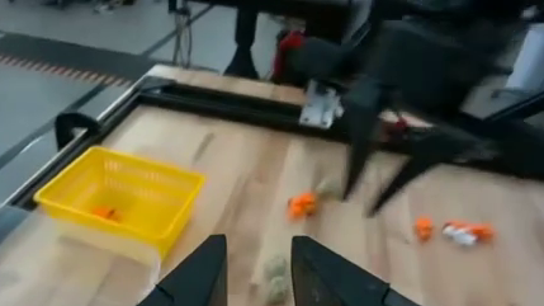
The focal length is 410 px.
Which object, the point at <211, 153> or the point at <270, 70>, has more distance to the camera?
=> The point at <270, 70>.
What's the camera depth reading for the point at <416, 258>?
=> 19.0 in.
What's the depth of the point at <141, 107> in this frame?
=> 27.6 in.
Could you tell me how far apart the point at <56, 288> and the point at <141, 107> really are?
=> 15.4 in.
The point at <56, 288> vs the point at <458, 269>: is the first one farther from the camera?
=> No.
Please tell me the depth of the point at <110, 225> as seen from the camera.
=> 15.0 in.
